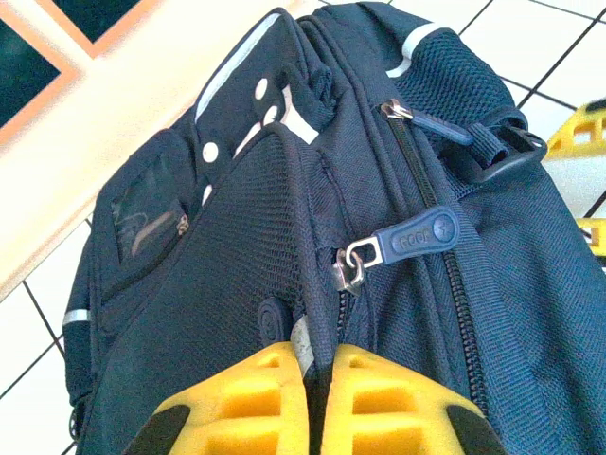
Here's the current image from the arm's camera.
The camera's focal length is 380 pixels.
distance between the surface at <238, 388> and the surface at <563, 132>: 0.23 metres
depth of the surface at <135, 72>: 0.42 metres
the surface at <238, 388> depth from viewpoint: 0.07 metres
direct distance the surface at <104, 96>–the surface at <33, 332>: 0.27 metres
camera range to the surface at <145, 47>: 0.41 metres
